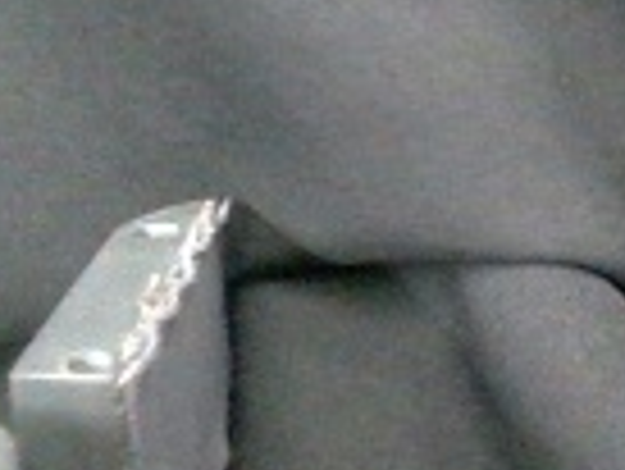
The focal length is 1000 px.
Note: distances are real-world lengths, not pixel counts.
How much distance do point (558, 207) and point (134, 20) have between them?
0.219ft

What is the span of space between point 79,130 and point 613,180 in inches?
3.04

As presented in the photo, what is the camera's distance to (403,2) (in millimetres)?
136

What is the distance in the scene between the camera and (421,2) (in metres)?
0.136

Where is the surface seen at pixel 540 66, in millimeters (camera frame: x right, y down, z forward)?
(31, -23, 133)

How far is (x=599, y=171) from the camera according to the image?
5.11 inches

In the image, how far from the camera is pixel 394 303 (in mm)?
141

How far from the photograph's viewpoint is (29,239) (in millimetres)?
148

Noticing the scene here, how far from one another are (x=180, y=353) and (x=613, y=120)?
7.2cm

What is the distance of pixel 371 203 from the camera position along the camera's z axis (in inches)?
5.17

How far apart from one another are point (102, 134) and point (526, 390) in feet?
0.237

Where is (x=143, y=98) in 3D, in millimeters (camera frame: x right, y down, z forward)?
(-24, -20, 147)

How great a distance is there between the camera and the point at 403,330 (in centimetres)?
13.9

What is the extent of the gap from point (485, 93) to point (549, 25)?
0.54 inches

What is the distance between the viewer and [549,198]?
12.9cm

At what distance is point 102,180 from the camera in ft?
0.481

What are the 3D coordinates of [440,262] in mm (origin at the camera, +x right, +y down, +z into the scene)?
(18, 4, 133)

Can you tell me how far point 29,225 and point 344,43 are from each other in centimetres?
5.4
